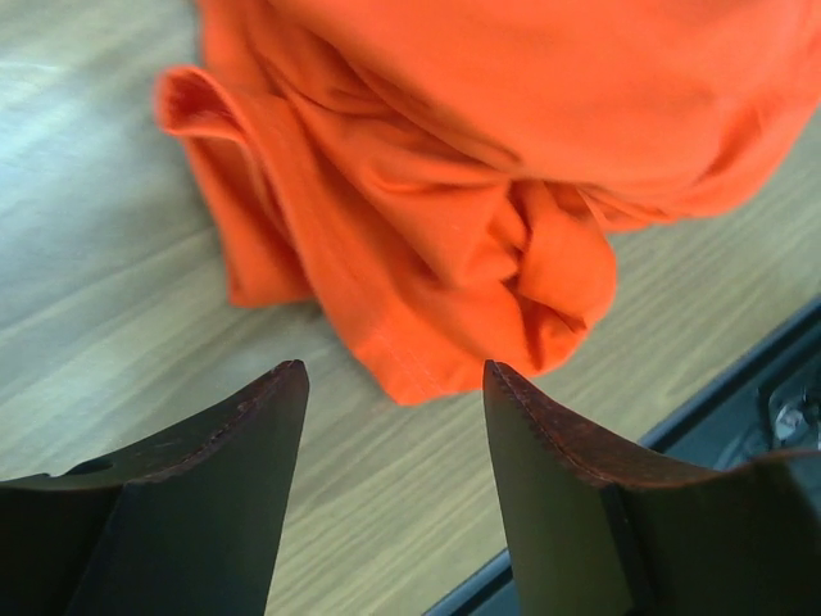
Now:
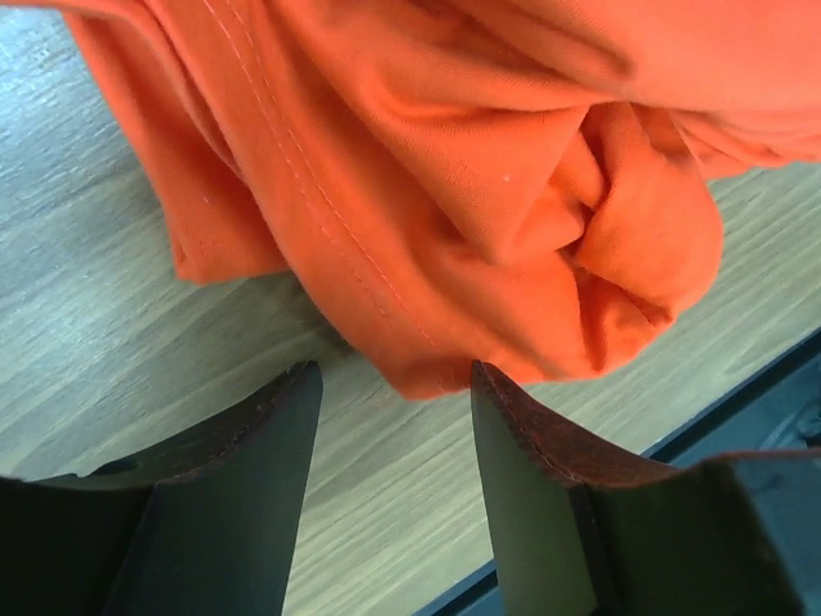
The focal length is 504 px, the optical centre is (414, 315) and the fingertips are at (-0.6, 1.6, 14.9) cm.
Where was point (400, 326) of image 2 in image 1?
[389, 341]
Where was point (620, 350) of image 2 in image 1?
[554, 355]
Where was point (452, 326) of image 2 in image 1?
[428, 341]
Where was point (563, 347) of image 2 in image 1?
[512, 353]
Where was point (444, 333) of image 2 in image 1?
[423, 347]
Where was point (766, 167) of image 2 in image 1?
[662, 223]
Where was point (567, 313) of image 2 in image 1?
[513, 328]
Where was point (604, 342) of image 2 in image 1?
[543, 349]
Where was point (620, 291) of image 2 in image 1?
[549, 310]
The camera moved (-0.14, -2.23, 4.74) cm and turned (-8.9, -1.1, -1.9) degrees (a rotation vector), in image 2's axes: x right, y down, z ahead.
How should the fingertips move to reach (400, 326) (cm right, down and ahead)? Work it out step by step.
Same point in image 1: (389, 341)
Lens distortion: small
With the camera's turn undone = (389, 341) rotated by (8.9, 1.1, 1.9) degrees = (399, 262)
Parallax in y = 262 - 326 = -64 px
Pixels from centre = 262 - 315 = -53 px
Depth = (focal length * move down - pixels from centre * move ahead) / parallax = (504 * (-2.23) - (-53) * 4.74) / (-64) = (-1123.92 - (-251.22)) / (-64) = -872.7 / (-64) = 13.6 cm
Right of the camera = (x - centre x) * depth / focal length = (400 - 414) * 13.6 / 504 = -0.4 cm
Down from the camera = (y - centre y) * depth / focal length = (326 - 315) * 13.6 / 504 = 0.3 cm
From the fingertips = (right, down, depth) - fingertips = (-0.4, 0.3, 13.6) - (-0.6, 1.6, 14.9) = (0.2, -1.3, -1.3) cm
Would closing now pinch that exact spot? no
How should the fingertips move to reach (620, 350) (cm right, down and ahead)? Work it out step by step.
Same point in image 1: (554, 355)
Lens distortion: small
With the camera's turn undone = (554, 355) rotated by (8.9, 1.1, 1.9) degrees = (564, 281)
Parallax in y = 281 - 350 = -69 px
Pixels from centre = 281 - 315 = -34 px
Depth = (focal length * move down - pixels from centre * move ahead) / parallax = (504 * (-2.23) - (-34) * 4.74) / (-69) = (-1123.92 - (-161.16)) / (-69) = -962.76 / (-69) = 14.0 cm
Right of the camera = (x - centre x) * depth / focal length = (620 - 414) * 14.0 / 504 = 5.7 cm
Down from the camera = (y - centre y) * depth / focal length = (350 - 315) * 14.0 / 504 = 1.0 cm
From the fingertips = (right, down, depth) - fingertips = (5.7, 1.0, 14.0) - (-0.6, 1.6, 14.9) = (6.3, -0.6, -0.9) cm
Would closing now pinch that exact spot? no
